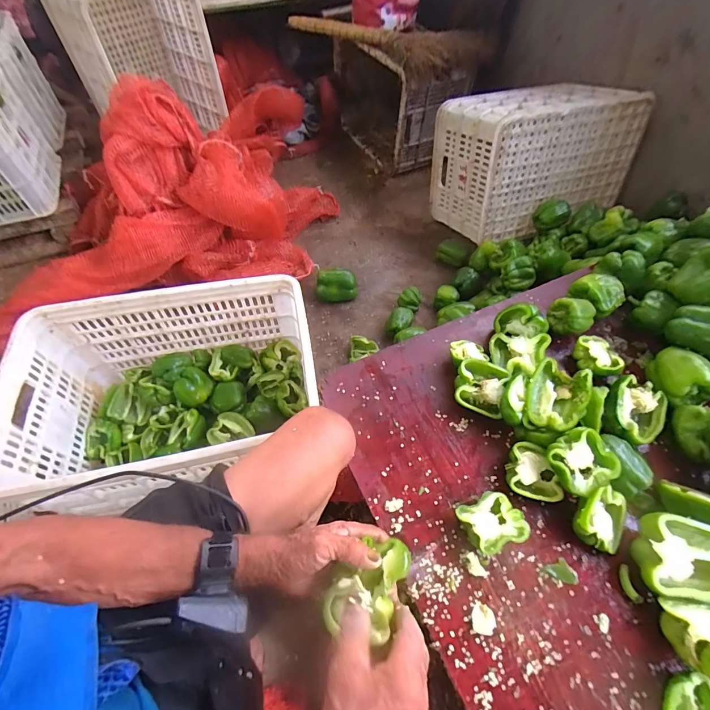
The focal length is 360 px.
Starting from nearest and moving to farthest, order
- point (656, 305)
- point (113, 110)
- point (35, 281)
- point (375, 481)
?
point (375, 481) → point (656, 305) → point (35, 281) → point (113, 110)

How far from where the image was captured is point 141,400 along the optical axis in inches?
33.37

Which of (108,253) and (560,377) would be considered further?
(108,253)

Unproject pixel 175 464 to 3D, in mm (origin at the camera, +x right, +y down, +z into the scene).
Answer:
(-262, 160, 528)

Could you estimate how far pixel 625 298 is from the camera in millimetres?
683

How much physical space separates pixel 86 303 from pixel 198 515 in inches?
21.96

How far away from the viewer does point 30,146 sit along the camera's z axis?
1.271 meters

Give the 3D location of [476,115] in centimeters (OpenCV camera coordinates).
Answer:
(35.0, -69.3, 106.2)

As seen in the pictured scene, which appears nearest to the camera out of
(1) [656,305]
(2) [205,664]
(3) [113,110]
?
(2) [205,664]

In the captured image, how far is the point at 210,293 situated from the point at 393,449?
506mm

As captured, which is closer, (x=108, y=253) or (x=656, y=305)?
(x=656, y=305)

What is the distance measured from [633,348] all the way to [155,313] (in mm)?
955

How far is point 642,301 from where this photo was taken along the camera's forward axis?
2.201ft

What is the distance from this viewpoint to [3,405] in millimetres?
598

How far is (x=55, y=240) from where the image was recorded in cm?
133.0

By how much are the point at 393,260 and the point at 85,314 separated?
3.187ft

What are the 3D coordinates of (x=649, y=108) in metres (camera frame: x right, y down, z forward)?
(0.818, -0.684, 1.024)

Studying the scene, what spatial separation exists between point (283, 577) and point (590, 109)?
1279 mm

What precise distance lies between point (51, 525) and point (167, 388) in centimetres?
54.2

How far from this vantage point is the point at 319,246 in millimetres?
1618

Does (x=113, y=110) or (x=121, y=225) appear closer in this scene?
(x=121, y=225)

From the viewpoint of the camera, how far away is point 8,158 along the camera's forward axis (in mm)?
1037

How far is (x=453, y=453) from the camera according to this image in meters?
0.556
